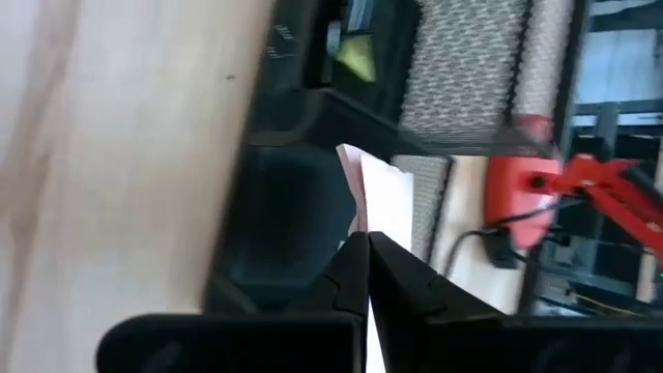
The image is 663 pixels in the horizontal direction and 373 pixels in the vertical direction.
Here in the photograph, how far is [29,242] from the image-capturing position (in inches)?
4.49

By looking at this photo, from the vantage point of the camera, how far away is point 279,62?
0.527 feet

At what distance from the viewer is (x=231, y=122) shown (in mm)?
159

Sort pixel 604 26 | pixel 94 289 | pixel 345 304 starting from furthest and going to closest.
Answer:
pixel 604 26
pixel 94 289
pixel 345 304

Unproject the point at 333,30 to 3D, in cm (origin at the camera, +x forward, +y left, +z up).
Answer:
(16.4, 0.0, 7.7)

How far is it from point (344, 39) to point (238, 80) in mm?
56

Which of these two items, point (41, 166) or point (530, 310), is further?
point (530, 310)

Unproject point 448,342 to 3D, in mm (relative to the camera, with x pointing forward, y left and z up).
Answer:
(46, -16, -21)

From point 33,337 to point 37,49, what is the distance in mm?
100

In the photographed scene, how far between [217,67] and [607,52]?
3.447m

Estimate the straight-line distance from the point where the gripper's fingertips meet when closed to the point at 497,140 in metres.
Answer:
0.086

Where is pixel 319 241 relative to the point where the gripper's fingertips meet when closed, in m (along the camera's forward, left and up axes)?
(0.082, 0.018, -0.012)

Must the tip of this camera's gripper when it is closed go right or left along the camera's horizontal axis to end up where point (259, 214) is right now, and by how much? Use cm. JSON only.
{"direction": "left", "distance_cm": 4.7}

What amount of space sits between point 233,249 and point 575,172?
314 millimetres

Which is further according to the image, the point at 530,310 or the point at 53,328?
the point at 530,310

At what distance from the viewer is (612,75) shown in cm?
251.0

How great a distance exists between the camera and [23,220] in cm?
11.2

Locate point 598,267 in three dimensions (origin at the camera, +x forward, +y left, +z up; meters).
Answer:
(2.283, -1.826, -0.550)

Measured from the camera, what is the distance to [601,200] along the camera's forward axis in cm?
27.7

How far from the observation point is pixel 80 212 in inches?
4.83

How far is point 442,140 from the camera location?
0.165m

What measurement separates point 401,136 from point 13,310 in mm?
175

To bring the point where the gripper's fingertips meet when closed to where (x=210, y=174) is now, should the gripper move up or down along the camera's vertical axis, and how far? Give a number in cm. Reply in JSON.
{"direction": "up", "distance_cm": 2.5}

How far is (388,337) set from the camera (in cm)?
7.8

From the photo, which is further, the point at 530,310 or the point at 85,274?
the point at 530,310

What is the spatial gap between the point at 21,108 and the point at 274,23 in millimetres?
107

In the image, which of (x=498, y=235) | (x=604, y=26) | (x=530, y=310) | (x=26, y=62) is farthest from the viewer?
(x=604, y=26)
